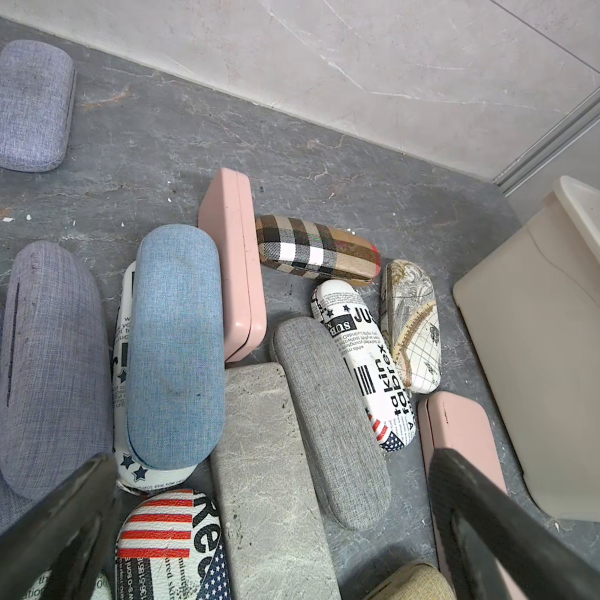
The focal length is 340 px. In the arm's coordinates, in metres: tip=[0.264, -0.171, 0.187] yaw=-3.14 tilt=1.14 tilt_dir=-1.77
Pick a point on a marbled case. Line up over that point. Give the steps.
Marbled case: at (264, 468)
Where the gripper would land: (181, 515)
Offset right in the picture ≈ 0.053 m
Offset up in the picture ≈ 0.027 m
Picture right, in the arm's axes = (cos(yaw), sin(yaw)) = (cos(-3.14), sin(-3.14)) = (-1.000, -0.002)
Picture up, in the arm's axes = (-sin(yaw), cos(yaw)) = (0.002, -1.000)
Move = offset right × picture right + offset up × picture up = 0.053 × (-1.000, -0.002) + 0.027 × (0.002, -1.000) = (-0.053, -0.027) m
Goal = tip + move = (0.264, -0.171) + (-0.053, -0.027) = (0.211, -0.198) m
Distance to move = √((-0.053)² + (-0.027)²) = 0.059 m
Lined up before moving (within 0.02 m)? 0.059 ≥ 0.02, so no
